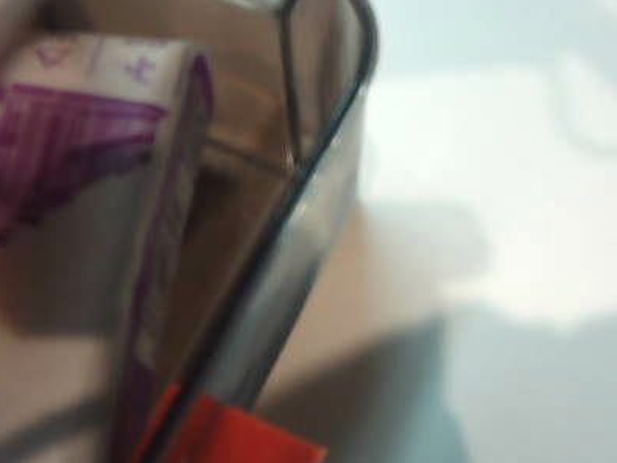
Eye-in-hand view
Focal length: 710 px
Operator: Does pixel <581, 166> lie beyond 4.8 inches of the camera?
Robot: Yep
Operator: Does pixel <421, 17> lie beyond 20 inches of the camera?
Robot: Nope
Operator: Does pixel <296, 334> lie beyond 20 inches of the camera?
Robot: Nope
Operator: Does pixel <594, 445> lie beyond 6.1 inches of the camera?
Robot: Yep
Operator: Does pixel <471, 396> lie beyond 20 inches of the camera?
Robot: Nope
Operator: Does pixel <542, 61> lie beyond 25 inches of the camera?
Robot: Nope
